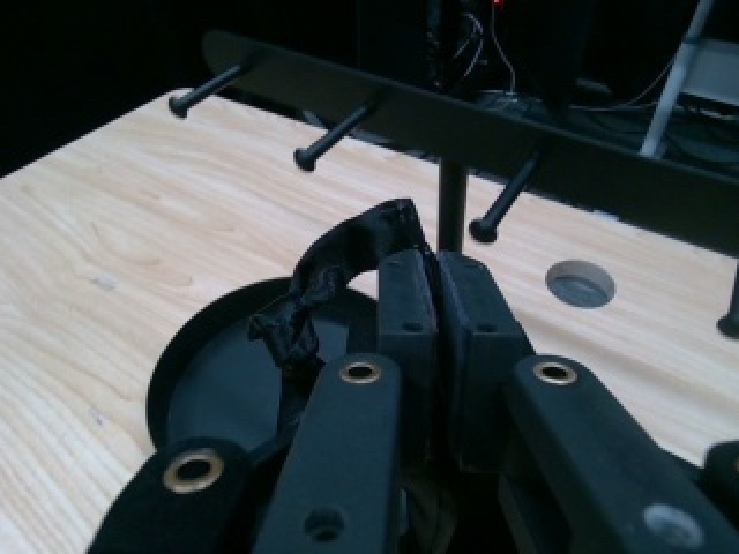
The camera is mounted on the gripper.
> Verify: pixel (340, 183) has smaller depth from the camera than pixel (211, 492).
no
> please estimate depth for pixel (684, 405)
292 millimetres
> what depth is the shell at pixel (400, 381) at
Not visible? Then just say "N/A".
N/A
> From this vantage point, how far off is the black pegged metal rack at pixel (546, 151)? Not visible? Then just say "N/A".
160 millimetres
